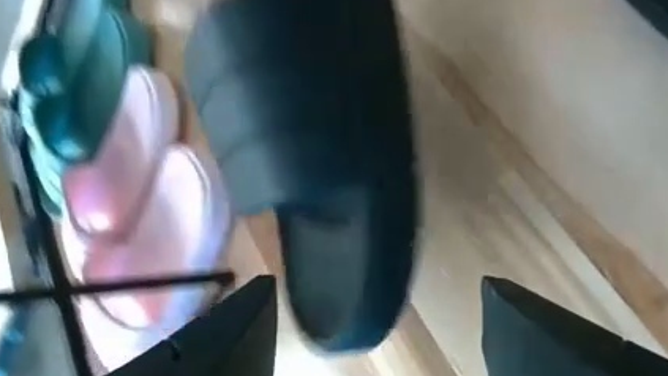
[request] Could you estimate how far the spot at (x=108, y=187) is from the camera?
A. 19.0 inches
B. 8.9 inches
C. 40.5 inches
[reply] A.
[request] Could you estimate how far the spot at (x=506, y=315) is from the camera?
A. 12.3 inches
B. 5.3 inches
C. 8.1 inches
D. 3.5 inches
[reply] D.
[request] Could you estimate how far the spot at (x=570, y=169) is from the camera?
A. 15.9 inches
B. 4.7 inches
C. 8.6 inches
D. 2.6 inches
[reply] C.
[request] Could you estimate how far the spot at (x=506, y=259) is from the camera?
A. 1.0 inches
B. 9.3 inches
C. 2.1 inches
D. 4.4 inches
[reply] B.
